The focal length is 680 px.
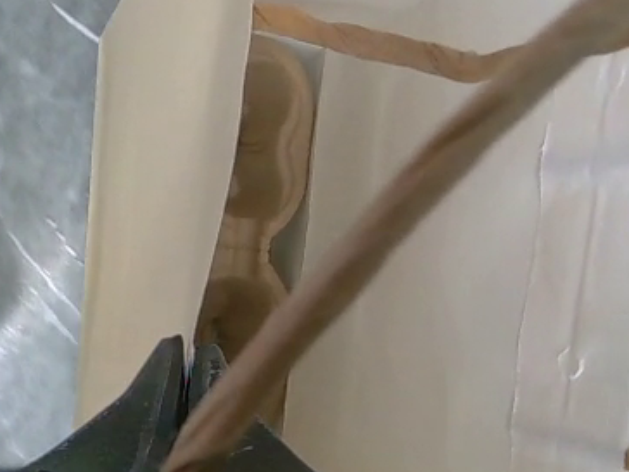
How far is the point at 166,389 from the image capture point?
108 millimetres

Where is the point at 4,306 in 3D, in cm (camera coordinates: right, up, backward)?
(-18.0, -4.1, -37.1)

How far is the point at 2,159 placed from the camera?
1.217 ft

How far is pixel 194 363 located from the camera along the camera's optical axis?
4.93 inches

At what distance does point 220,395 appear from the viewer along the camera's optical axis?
0.345 ft

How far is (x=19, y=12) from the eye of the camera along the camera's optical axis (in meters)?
0.373

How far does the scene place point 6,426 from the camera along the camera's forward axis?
0.372 m

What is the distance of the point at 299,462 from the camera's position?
83 millimetres

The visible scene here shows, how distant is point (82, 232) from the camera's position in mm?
382

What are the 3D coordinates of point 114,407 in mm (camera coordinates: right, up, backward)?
(-30, -26, -98)

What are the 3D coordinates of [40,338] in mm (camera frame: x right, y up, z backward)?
(-160, -59, -377)

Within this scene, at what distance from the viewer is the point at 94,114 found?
38.4cm
